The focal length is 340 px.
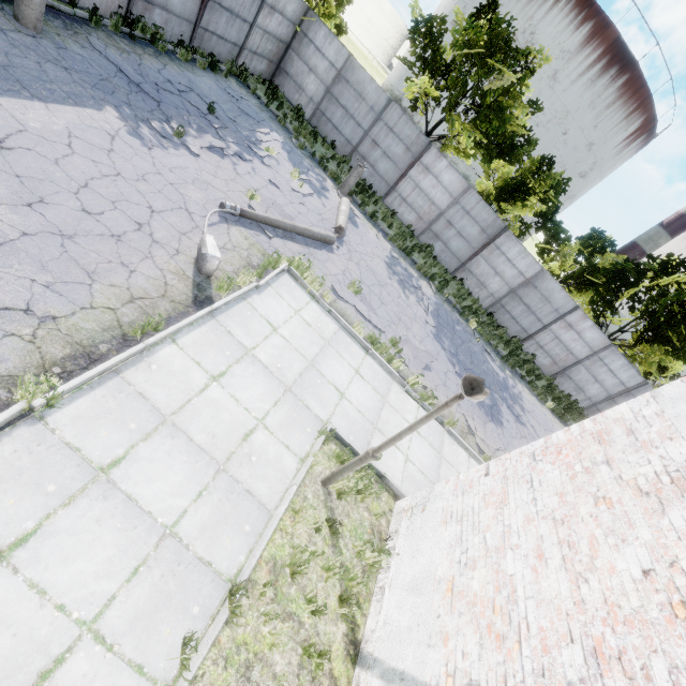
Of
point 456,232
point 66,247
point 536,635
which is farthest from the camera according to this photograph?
point 456,232

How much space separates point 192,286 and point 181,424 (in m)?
2.79

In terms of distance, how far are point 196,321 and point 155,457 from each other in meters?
2.49

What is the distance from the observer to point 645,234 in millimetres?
64125

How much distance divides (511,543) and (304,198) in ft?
38.5

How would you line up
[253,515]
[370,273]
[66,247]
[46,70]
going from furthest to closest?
[370,273] > [46,70] > [66,247] > [253,515]

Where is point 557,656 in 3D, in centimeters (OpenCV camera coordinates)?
(185, 270, 296)

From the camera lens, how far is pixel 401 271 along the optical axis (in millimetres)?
14625

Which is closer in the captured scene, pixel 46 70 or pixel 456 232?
pixel 46 70

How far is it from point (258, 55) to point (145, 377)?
18.4 metres

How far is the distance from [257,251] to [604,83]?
81.7 metres

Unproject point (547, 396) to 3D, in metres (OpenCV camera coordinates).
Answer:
(10.02, 2.60, 16.83)

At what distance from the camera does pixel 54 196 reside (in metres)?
5.59

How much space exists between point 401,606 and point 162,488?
138 inches

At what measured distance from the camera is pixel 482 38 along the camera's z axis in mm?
15672

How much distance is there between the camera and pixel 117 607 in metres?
3.36

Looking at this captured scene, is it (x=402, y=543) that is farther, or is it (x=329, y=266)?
(x=329, y=266)

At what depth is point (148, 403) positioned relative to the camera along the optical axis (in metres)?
4.67

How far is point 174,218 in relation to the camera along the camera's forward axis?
23.6ft

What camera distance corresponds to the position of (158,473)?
426 centimetres

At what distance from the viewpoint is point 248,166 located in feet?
35.7

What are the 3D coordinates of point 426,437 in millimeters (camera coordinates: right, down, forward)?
(2072, 2366, 8555)

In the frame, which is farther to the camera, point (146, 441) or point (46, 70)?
point (46, 70)
